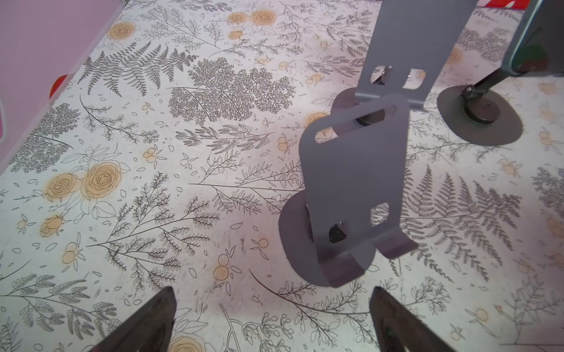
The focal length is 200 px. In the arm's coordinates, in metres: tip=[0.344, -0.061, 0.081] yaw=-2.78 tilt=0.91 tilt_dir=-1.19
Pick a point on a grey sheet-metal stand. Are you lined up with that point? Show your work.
Grey sheet-metal stand: pixel (353, 167)
Where the gripper would land, going straight down: (274, 293)
Error right in the picture ~ 0.041 m
Error up in the picture ~ 0.055 m
Picture right, in the arm's axes = (cos(yaw), sin(yaw)) = (cos(-2.78), sin(-2.78)) = (-0.935, -0.354)
Picture up, in the arm's axes = (-sin(yaw), cos(yaw)) = (0.354, -0.935)
Move = error right * picture right + error up * picture up = 0.041 * (-0.935, -0.354) + 0.055 * (0.354, -0.935) = (-0.019, -0.066) m
Goal = tip + move = (0.344, -0.061) + (-0.019, -0.066) = (0.325, -0.127) m
Distance to move = sqrt((-0.019)**2 + (-0.066)**2) = 0.069 m
Lined up (within 0.02 m)? 0.069 >= 0.02, so no
